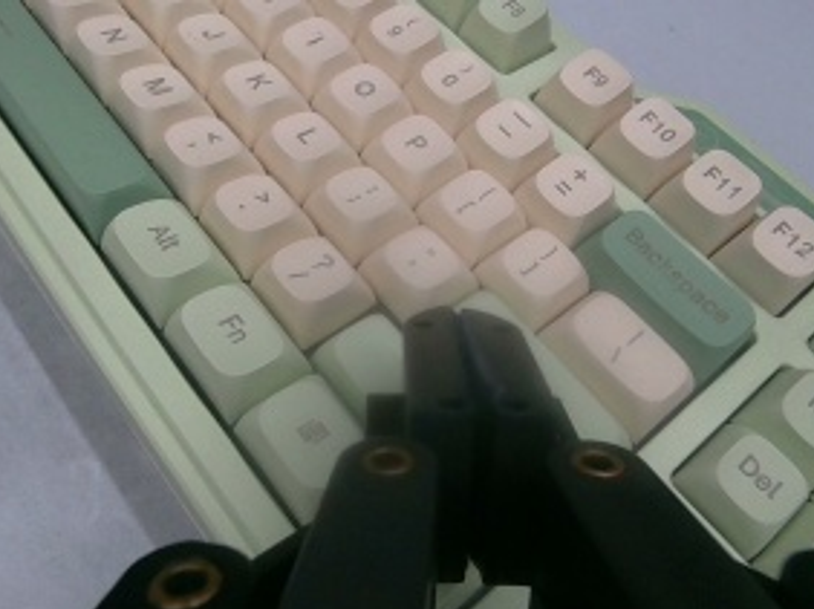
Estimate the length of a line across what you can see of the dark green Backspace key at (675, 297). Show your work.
Actual span ≈ 3.6 cm
Edge pixels: (606, 224), (733, 358)
Span in the image = √((733 − 606)² + (358 − 224)²) = 185 px
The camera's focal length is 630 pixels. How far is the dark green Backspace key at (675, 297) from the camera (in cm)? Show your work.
Distance from the camera = focal length × actual span ÷ span in the image = 630 × 3.6 ÷ 185 = 12.3 cm
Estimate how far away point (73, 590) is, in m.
0.11
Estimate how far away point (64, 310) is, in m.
0.12
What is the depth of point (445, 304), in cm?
12.0
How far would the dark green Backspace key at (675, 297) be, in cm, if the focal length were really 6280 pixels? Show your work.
Distance from the camera = focal length × actual span ÷ span in the image = 6280 × 3.6 ÷ 185 = 122.2 cm
